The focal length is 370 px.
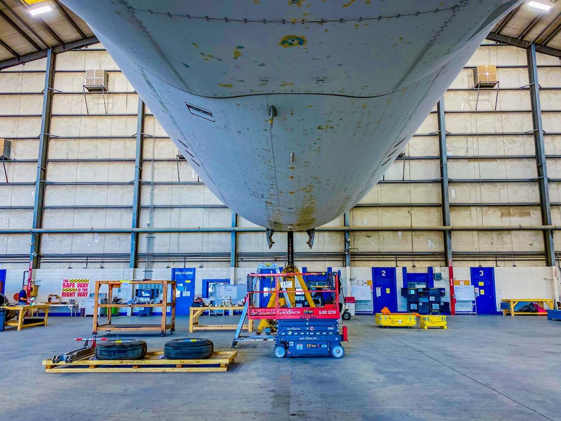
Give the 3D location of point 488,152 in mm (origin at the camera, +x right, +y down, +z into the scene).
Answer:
(9989, -2784, 17646)

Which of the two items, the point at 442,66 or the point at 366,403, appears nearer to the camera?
the point at 442,66

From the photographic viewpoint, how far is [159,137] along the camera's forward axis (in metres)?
18.3

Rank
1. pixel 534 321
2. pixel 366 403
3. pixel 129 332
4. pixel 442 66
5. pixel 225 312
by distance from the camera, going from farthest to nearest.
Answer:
pixel 225 312 > pixel 534 321 > pixel 129 332 > pixel 366 403 > pixel 442 66

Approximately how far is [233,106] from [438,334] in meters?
10.4

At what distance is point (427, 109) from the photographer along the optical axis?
3.55 metres

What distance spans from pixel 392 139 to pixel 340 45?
2214mm

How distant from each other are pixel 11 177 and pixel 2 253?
365 centimetres

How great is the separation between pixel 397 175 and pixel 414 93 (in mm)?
15813

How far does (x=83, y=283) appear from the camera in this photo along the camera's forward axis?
17.0m

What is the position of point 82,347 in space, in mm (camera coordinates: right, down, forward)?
(-4729, 3260, 8866)

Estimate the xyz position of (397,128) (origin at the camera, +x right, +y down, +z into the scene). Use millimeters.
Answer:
(1035, -725, 3257)

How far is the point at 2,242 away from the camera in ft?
57.9

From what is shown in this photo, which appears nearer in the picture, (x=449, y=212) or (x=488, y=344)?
(x=488, y=344)

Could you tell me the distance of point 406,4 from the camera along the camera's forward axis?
4.33 feet

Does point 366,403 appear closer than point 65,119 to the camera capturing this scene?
Yes

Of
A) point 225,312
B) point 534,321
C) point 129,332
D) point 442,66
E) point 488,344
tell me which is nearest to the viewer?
point 442,66

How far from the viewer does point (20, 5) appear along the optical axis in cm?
1549

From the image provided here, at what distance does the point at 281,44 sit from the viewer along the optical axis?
1521mm

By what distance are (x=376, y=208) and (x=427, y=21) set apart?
16.5 metres

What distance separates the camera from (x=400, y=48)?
63.9 inches

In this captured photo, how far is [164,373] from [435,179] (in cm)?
1523

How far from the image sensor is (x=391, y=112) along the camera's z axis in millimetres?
2700
